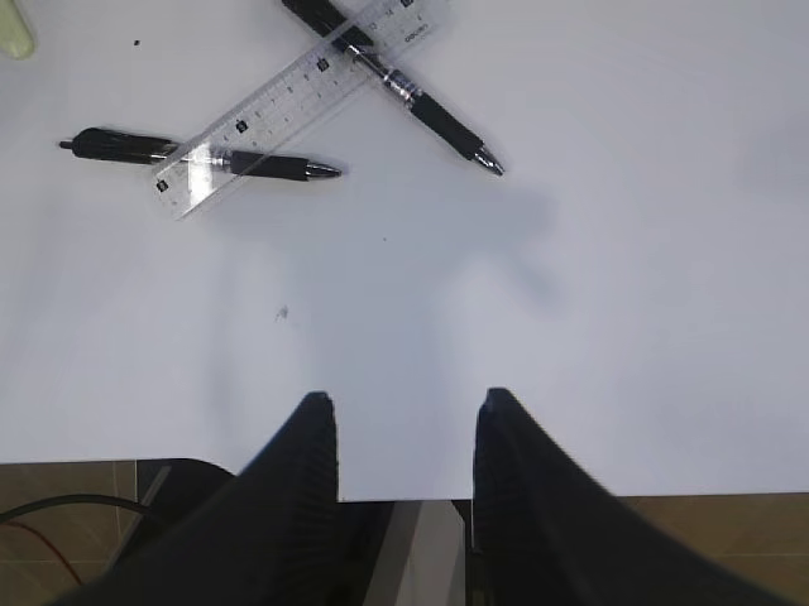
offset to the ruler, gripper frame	left: 4.1 cm, up: 3.2 cm, forward: 21.3 cm
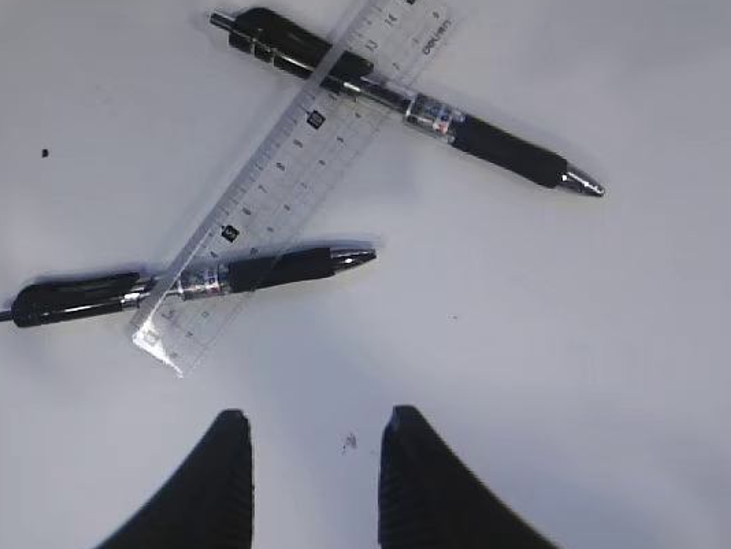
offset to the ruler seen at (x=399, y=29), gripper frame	right: 3.2 cm, up: 5.8 cm, forward: 13.6 cm
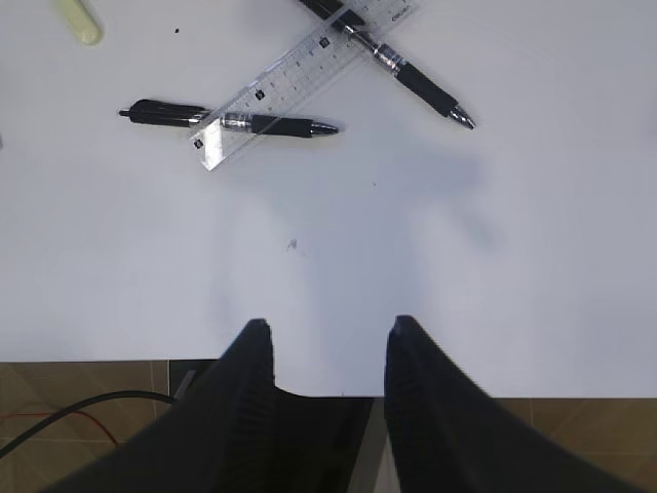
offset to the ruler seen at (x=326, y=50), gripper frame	right: 0.5 cm, up: 4.5 cm, forward: 21.7 cm
